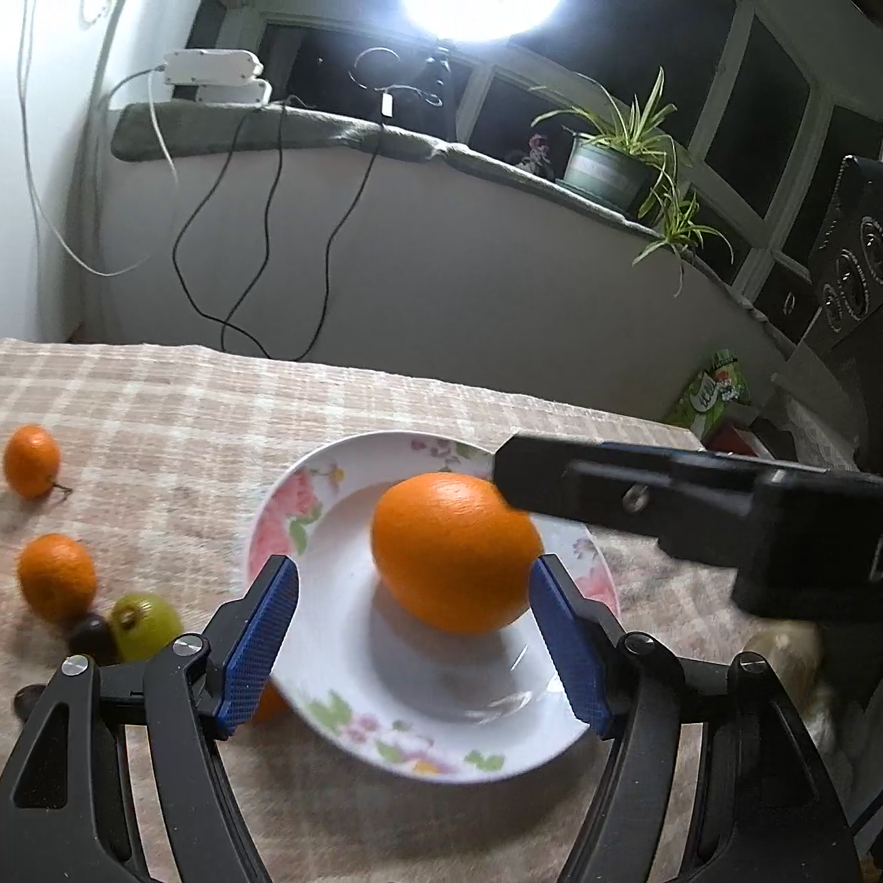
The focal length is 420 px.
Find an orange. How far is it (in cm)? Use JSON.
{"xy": [453, 552], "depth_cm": 14.7}
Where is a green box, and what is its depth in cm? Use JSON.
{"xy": [718, 394], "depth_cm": 73.4}
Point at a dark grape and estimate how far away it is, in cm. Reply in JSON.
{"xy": [94, 640], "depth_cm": 11.6}
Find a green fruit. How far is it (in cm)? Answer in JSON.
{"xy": [143, 625], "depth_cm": 12.1}
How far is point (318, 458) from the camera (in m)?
0.200
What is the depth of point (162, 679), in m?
0.060
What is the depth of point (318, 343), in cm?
59.6
